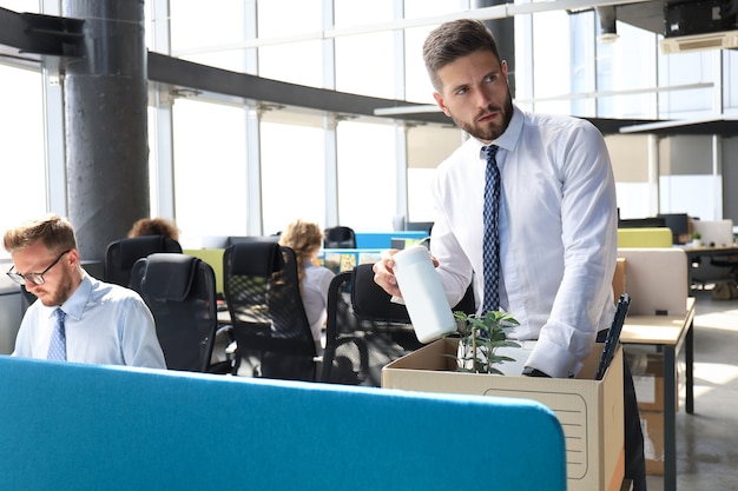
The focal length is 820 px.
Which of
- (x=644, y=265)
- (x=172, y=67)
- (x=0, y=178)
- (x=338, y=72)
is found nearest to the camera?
(x=644, y=265)

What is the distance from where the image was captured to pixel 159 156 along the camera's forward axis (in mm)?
9211

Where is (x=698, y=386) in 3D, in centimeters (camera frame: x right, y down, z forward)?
(231, 99, 577)

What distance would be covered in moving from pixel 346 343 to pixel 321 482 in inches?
84.0

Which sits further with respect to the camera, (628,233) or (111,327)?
(628,233)

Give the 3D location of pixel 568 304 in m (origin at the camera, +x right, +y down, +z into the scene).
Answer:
(0.35, 0.10, 1.45)

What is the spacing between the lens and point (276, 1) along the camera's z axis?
10.6 metres

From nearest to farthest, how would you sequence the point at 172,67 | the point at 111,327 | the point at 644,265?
the point at 111,327 < the point at 644,265 < the point at 172,67

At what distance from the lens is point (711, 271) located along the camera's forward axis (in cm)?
1252

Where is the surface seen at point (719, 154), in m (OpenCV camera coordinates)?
(6.17, -1.60, 14.44)

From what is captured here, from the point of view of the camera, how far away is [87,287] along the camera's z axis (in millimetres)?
2404

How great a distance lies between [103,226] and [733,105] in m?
11.4

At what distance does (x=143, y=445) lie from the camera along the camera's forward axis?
1129 mm

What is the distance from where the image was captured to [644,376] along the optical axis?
3.90m

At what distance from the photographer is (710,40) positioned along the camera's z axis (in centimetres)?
677

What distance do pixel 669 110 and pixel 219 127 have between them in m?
8.51

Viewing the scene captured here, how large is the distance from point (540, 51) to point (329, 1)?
442 cm

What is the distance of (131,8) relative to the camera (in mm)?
6465

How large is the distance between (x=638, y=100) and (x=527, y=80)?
7.56 feet

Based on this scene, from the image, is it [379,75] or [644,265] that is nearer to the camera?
[644,265]

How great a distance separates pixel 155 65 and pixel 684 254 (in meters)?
5.50

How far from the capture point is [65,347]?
7.82 ft
